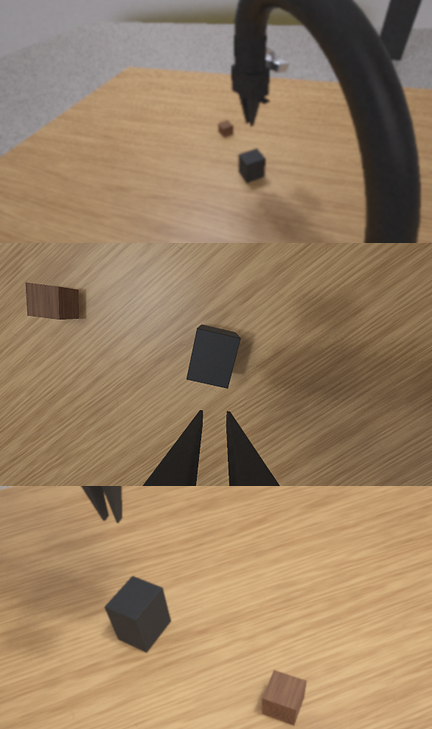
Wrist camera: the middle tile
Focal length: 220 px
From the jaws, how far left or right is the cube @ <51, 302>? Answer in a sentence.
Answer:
The left/right displacement of the cube @ <51, 302> relative to the tool tip is 21.2 cm to the left.
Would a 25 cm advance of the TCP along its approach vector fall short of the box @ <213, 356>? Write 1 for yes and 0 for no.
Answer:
0
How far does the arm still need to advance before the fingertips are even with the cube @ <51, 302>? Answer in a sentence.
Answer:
Along the gripper's pointing direction, the cube @ <51, 302> lies ahead of the fingertips by 15.5 cm.
